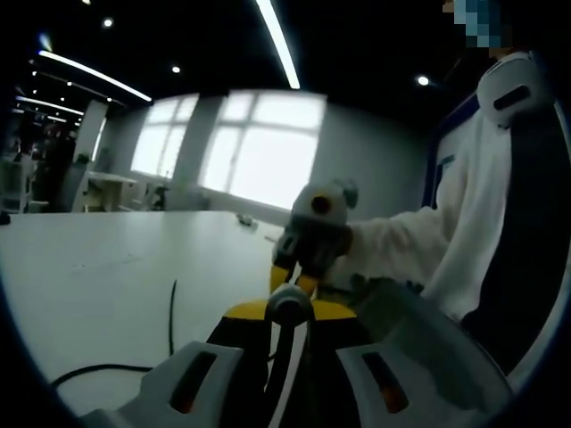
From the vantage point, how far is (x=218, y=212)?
1.895 m

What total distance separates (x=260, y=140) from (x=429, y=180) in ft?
8.067

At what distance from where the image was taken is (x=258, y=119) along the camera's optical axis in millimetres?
2583

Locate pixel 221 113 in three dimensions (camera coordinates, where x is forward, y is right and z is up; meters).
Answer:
(2.698, -1.117, 1.700)

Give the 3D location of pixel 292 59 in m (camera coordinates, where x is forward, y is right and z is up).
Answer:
(1.620, 0.042, 1.785)

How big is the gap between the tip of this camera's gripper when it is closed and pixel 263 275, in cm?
61.7

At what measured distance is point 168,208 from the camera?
1.354m

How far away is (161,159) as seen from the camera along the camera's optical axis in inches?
116.25

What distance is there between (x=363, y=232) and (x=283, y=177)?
230.0 cm

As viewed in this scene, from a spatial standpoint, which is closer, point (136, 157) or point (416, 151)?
point (416, 151)

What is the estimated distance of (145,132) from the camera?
9.998 ft

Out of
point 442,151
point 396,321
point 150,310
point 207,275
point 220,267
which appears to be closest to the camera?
point 396,321

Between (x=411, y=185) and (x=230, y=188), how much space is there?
2.611m

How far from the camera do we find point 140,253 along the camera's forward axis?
1.679 ft

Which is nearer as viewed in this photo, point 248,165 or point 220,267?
point 220,267

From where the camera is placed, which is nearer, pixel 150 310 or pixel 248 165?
pixel 150 310

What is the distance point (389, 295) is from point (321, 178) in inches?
90.29

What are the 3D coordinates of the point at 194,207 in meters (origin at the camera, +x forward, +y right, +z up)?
(1.662, -0.909, 0.077)

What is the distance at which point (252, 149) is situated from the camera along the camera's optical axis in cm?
261.5

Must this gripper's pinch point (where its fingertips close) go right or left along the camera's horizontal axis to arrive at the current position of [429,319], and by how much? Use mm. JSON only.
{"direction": "right", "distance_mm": 166}

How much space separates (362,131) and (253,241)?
7.014 ft

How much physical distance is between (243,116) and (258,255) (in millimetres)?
2512

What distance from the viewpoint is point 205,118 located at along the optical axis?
273.2cm

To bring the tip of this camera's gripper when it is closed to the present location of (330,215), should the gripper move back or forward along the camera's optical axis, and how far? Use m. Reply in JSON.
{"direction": "forward", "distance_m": 0.126}

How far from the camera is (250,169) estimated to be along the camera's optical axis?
2635mm

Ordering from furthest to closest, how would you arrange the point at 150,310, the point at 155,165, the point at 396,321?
the point at 155,165 → the point at 150,310 → the point at 396,321

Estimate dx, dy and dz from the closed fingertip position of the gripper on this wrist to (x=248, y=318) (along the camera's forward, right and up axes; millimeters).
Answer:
(-32, -24, 7)
